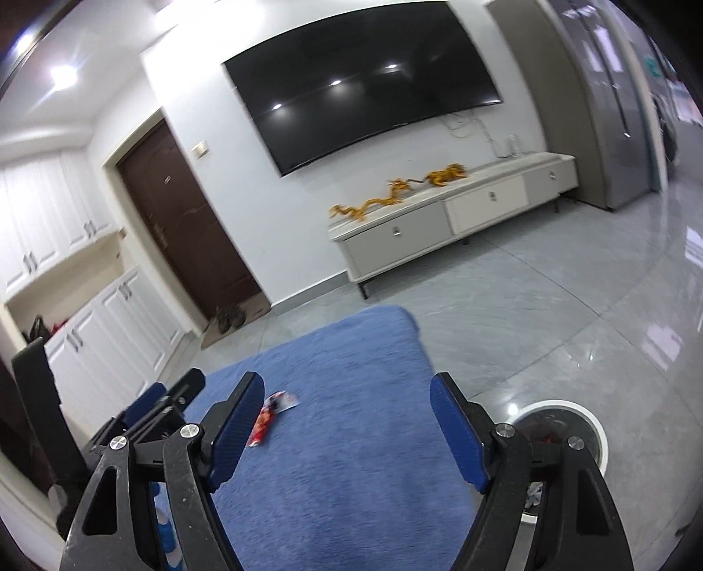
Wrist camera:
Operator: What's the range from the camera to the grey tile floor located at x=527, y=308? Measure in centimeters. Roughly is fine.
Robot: Somewhere near 96 centimeters.
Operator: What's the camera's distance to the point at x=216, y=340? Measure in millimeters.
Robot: 2086 millimeters or so.
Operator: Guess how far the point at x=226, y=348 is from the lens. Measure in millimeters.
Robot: The depth is 1872 millimeters.
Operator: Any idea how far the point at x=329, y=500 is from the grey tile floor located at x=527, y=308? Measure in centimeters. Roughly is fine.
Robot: Estimated: 107 centimeters.
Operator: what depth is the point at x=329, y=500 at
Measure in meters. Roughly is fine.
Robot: It's 0.27 meters away.
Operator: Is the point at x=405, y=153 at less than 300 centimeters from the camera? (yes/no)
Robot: Yes.
